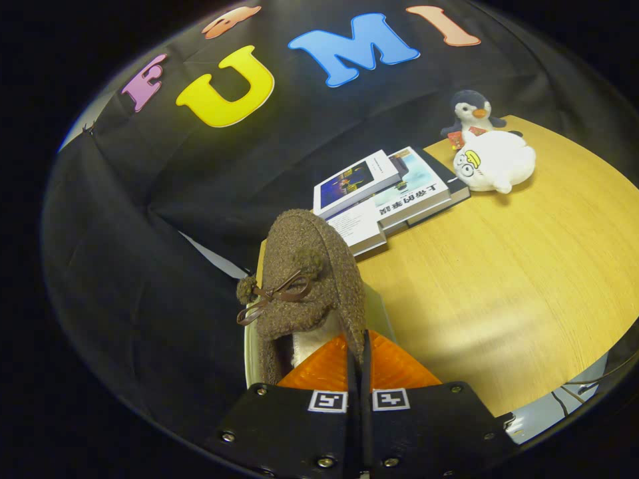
**the depth at the penguin plush at pixel [472, 112]?**
326 mm

**What's the depth of the white plush toy at pixel [493, 163] in this frame?**
305 mm

**Say how far the wooden tabletop at pixel [526, 279] is from the white plush toy at pixel [493, 163].**
266 mm

**What's the distance from my viewpoint to pixel [416, 250]?**
409 mm

**Measure the straight-line distance from the penguin plush at pixel [472, 112] to pixel [428, 267].**
428 mm

**How much distance lies between pixel [416, 250] and pixel [202, 297], point to point?**
867 mm

**Which of these two is further from the camera: pixel [343, 114], the wooden tabletop at pixel [526, 279]?**
pixel [343, 114]

**Give me the depth of pixel [179, 221].**
891 mm

